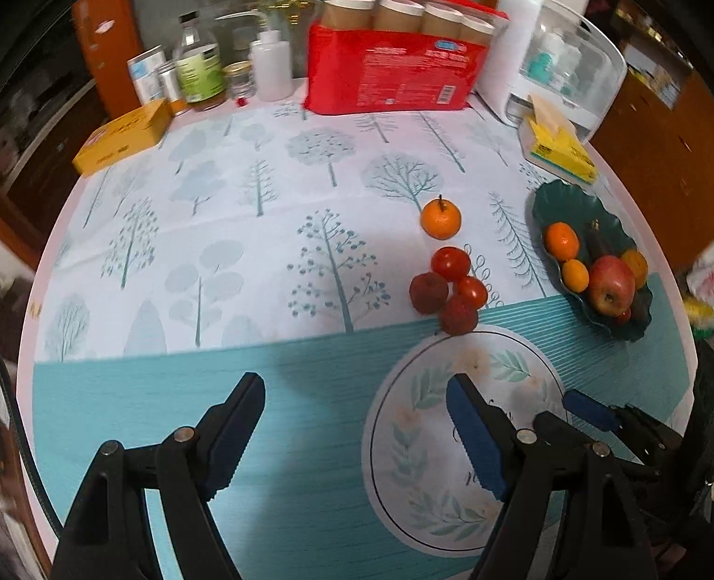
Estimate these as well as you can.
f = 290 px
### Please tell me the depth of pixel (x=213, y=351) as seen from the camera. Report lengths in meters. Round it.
0.21

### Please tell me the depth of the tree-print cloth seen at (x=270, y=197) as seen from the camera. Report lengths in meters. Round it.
0.28

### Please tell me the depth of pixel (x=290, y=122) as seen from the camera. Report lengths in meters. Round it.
0.35

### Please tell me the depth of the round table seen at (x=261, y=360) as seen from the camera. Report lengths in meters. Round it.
0.21

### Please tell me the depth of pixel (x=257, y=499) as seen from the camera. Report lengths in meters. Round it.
0.16

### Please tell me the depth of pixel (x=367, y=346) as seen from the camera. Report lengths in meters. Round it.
0.22

